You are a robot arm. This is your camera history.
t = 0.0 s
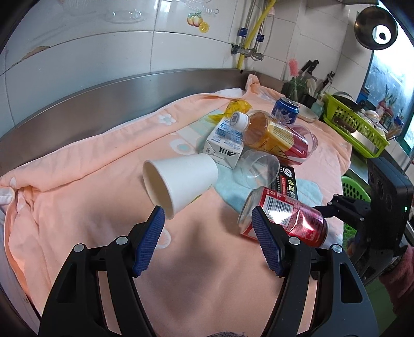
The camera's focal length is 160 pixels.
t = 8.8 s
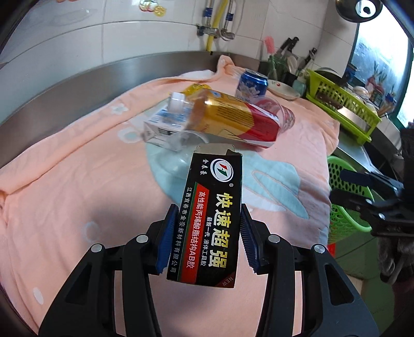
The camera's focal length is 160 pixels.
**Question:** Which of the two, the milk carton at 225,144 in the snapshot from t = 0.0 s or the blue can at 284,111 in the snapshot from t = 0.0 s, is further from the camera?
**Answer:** The blue can.

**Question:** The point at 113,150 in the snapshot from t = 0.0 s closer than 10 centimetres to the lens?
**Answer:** No.

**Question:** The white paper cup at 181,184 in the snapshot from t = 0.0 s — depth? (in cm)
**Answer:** 17.1 centimetres.

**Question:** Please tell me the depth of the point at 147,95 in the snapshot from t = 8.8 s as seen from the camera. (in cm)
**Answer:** 34.4 centimetres.

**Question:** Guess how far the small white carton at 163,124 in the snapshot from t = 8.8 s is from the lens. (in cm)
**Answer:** 22.3 centimetres.

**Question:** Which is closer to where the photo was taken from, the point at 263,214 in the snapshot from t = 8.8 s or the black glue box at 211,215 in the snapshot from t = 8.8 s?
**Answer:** The black glue box at 211,215 in the snapshot from t = 8.8 s.

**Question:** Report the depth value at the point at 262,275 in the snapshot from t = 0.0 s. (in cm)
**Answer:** 15.5 centimetres.

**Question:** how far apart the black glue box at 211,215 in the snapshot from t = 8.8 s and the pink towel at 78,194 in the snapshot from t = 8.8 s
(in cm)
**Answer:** 18.7 centimetres.

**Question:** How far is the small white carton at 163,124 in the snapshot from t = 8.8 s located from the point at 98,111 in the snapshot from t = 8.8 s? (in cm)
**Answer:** 18.5 centimetres.

